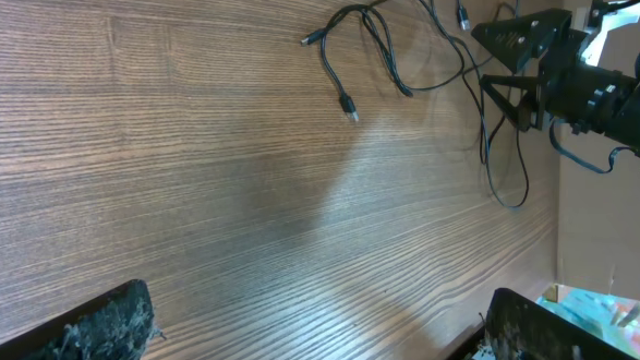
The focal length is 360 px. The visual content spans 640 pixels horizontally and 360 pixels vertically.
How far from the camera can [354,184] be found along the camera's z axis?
0.386 metres

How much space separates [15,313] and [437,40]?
50.6 cm

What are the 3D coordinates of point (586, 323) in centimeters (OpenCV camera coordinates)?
(156.6, 84.4, 204.4)

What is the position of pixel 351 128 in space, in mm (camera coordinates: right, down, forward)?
(34, -55, 378)

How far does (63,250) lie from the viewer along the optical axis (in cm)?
22.2

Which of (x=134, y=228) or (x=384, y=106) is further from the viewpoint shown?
(x=384, y=106)

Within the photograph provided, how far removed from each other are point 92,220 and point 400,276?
0.348 metres

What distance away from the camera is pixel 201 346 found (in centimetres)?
28.4

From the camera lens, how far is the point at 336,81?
1.178ft

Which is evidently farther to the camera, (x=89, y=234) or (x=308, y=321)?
(x=308, y=321)

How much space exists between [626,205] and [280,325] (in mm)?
824

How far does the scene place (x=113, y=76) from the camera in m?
0.233

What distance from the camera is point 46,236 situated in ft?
0.708

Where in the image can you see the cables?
(381,42)

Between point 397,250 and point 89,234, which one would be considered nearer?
point 89,234

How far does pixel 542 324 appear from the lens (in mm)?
73

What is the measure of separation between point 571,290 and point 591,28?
0.846 metres

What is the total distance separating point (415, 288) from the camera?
1.559 feet
